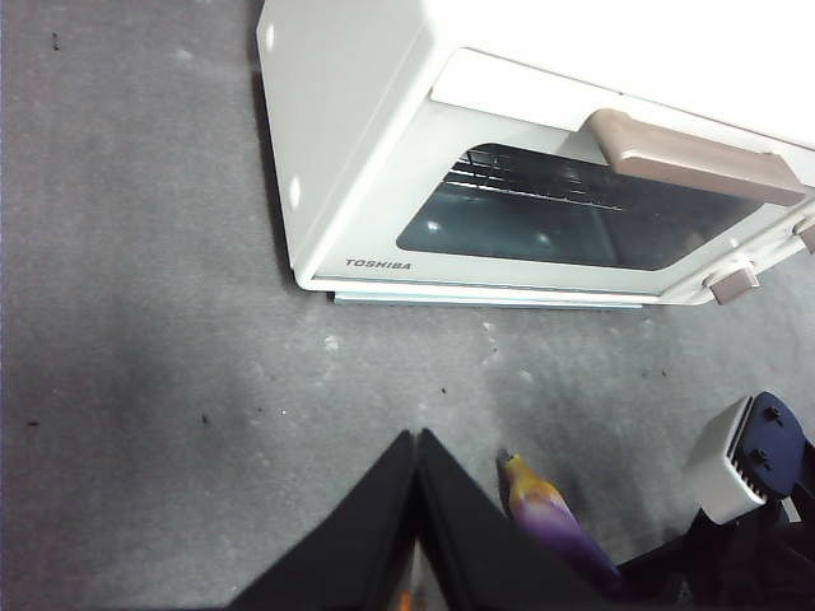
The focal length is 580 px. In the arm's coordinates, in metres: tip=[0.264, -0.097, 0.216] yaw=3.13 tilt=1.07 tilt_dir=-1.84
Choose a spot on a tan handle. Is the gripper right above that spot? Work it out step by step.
Tan handle: pixel (641, 149)
Spot straight below the gripper: (240, 608)
Gap right in the image ≈ 0.096 m
Gap up in the image ≈ 0.142 m
Image right, in the arm's axes = (cos(yaw), sin(yaw)) = (cos(3.13), sin(3.13)) = (-1.000, 0.012)
Image up, in the arm's axes = (-sin(yaw), cos(yaw)) = (-0.012, -1.000)
Move = gap right × image right + gap up × image up = 0.096 × (-1.000, 0.012) + 0.142 × (-0.012, -1.000) = (-0.098, -0.141) m
New position = tip + move = (0.264, -0.097) + (-0.098, -0.141) = (0.166, -0.238) m
Length of the move = √((-0.098)² + (-0.141)²) = 0.172 m
Lined up (within 0.02 m)? 0.172 ≥ 0.02, so no
